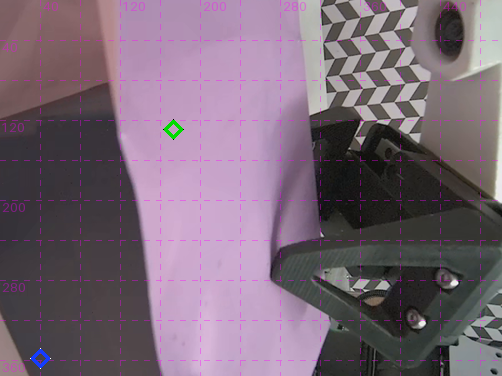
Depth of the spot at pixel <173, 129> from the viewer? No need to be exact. It's 8 centimetres away.
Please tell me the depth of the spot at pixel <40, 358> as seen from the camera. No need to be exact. I'd say 12 centimetres.
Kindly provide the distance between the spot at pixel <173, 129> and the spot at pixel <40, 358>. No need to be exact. Somewhere around 10 centimetres.
